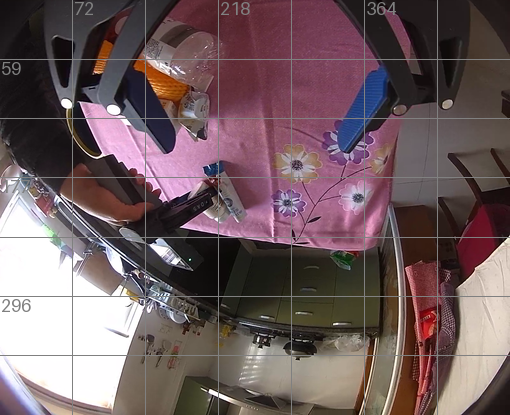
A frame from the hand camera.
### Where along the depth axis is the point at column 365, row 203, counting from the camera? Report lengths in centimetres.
The point at column 365, row 203 lies at roughly 30.6 cm from the camera.

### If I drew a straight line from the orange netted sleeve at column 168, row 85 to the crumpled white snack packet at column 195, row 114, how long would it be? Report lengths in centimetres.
The distance of the orange netted sleeve at column 168, row 85 from the crumpled white snack packet at column 195, row 114 is about 5.2 cm.

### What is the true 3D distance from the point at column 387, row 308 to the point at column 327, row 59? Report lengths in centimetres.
Between the point at column 387, row 308 and the point at column 327, row 59, the distance is 152.0 cm.

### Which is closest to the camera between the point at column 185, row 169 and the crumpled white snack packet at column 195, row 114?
Comparing how far the point at column 185, row 169 and the crumpled white snack packet at column 195, row 114 are from the camera, the nearer is the crumpled white snack packet at column 195, row 114.

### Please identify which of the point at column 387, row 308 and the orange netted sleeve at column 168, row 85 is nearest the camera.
Checking the point at column 387, row 308 against the orange netted sleeve at column 168, row 85, the one with less depth is the orange netted sleeve at column 168, row 85.

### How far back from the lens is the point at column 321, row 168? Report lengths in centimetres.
From the viewpoint of this photo, the point at column 321, row 168 is 28.2 cm away.

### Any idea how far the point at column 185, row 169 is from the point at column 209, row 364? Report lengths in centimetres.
As the crow flies, the point at column 185, row 169 to the point at column 209, row 364 is 247.9 cm.

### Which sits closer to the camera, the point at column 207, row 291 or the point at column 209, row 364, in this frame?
Depth-wise, of the point at column 207, row 291 and the point at column 209, row 364, the nearer is the point at column 207, row 291.

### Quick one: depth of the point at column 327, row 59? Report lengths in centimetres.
Measured from the camera, the point at column 327, row 59 is 16.3 cm away.

